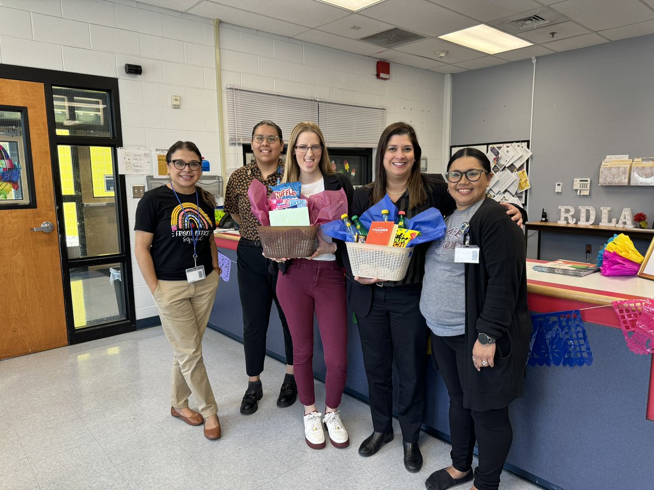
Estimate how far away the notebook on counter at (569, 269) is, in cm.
210.9
